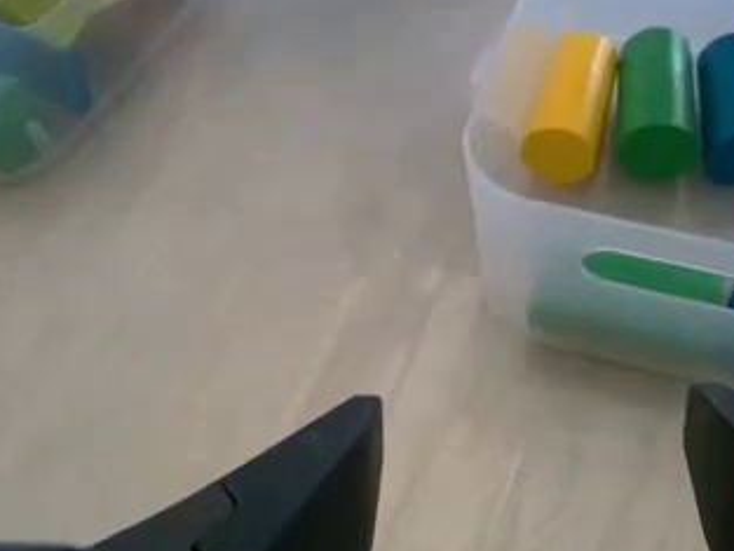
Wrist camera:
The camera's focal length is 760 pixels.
Is the gap between the camera and pixel [465, 498] smaller than 11 cm? Write 1 for yes and 0 for no.
Answer:
0
For this image, is pixel [212, 3] less than 51 cm away from the camera? Write 1 for yes and 0 for no.
Answer:
1
What's the depth to pixel [624, 141] in cm?
Answer:
About 28.4 cm
